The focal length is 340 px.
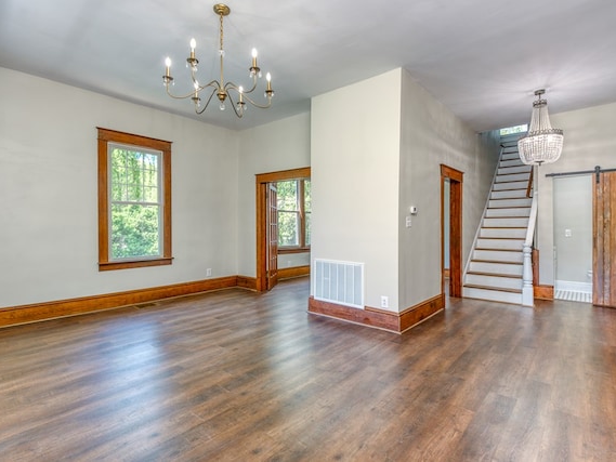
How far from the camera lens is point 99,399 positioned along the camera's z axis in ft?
7.85

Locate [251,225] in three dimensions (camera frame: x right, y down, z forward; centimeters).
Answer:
(-106, -10, 640)

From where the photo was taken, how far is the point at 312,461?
1778 millimetres

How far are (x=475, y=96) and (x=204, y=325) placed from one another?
466cm

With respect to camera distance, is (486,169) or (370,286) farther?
(486,169)

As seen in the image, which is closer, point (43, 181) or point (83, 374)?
point (83, 374)

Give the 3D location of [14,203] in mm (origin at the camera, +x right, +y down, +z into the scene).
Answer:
(-3516, -325, 4056)

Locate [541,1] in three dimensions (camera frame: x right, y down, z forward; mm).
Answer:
(1810, -1777, 2628)

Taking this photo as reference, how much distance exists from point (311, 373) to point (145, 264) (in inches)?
141

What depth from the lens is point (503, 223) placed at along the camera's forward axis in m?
6.51

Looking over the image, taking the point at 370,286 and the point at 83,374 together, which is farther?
the point at 370,286

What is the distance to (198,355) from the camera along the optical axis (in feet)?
10.5

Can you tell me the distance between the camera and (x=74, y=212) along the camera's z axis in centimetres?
453

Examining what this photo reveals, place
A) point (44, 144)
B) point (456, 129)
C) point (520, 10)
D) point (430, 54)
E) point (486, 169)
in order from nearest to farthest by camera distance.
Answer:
point (520, 10), point (430, 54), point (44, 144), point (456, 129), point (486, 169)

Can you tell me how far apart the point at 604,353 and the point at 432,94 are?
3475 mm

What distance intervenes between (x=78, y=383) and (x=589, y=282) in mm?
7608

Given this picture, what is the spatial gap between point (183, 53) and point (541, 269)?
6095mm

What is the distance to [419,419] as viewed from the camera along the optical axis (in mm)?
2163

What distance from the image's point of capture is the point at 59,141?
4393mm

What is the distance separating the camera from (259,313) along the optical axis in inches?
186

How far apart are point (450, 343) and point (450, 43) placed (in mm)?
2986

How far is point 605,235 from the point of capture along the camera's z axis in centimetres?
509

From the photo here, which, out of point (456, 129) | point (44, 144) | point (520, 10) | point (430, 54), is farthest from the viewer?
point (456, 129)
